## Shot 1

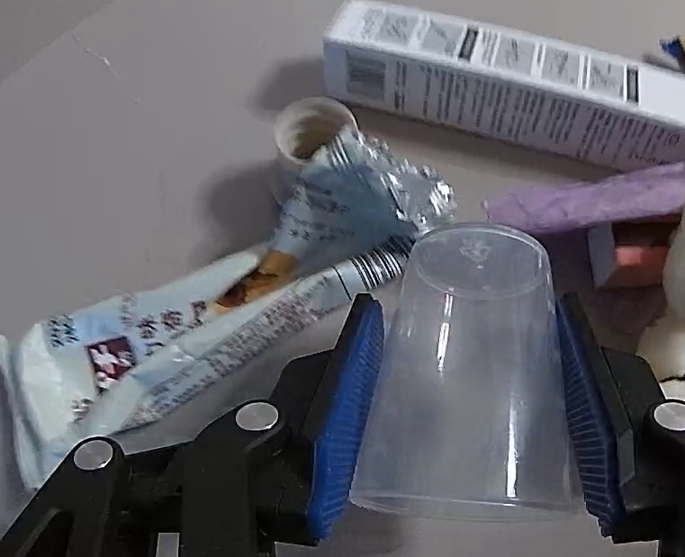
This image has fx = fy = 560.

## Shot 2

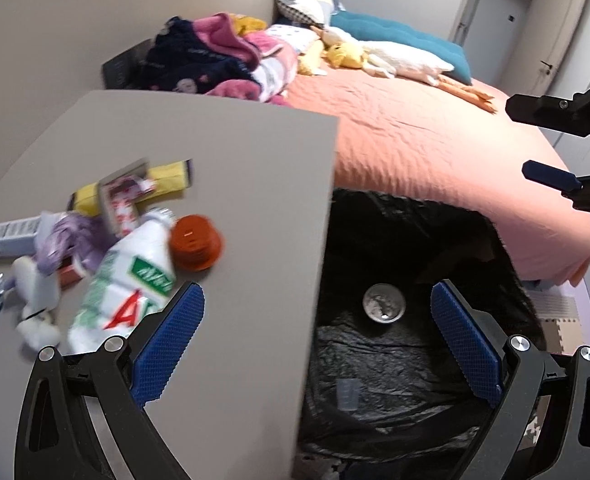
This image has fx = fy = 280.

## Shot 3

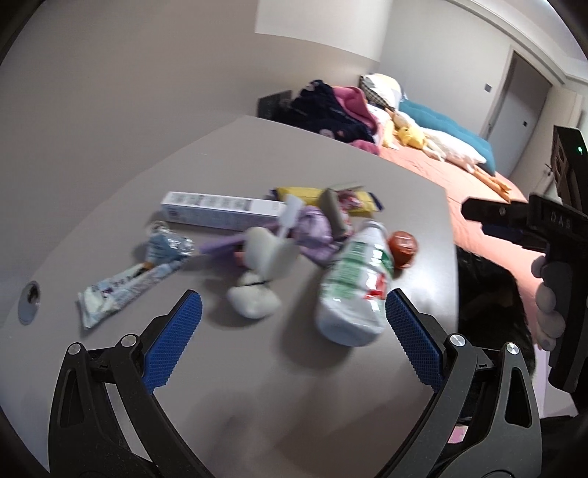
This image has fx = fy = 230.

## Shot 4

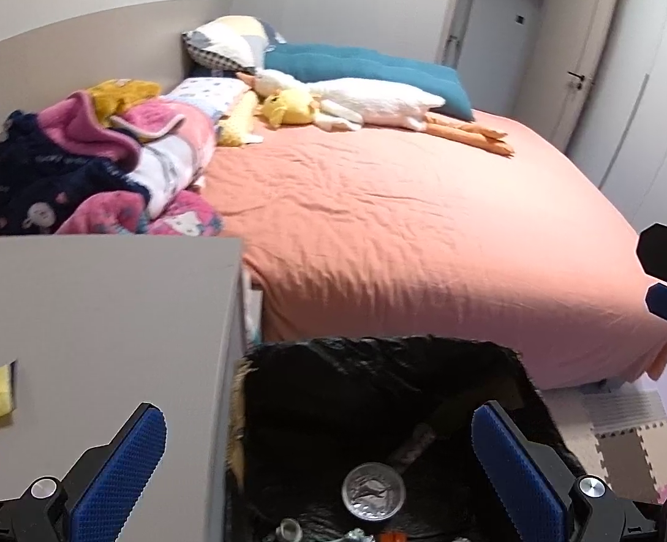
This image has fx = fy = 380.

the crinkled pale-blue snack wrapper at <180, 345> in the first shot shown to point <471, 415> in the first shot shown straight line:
8.0 cm
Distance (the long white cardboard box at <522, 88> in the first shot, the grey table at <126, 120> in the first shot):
14.5 cm
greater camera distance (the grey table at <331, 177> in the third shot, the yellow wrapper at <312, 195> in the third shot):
the grey table
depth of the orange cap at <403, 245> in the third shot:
22.6 cm
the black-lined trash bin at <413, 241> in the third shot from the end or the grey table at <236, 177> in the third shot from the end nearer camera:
the grey table
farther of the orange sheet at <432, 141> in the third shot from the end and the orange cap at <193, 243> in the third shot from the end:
the orange sheet
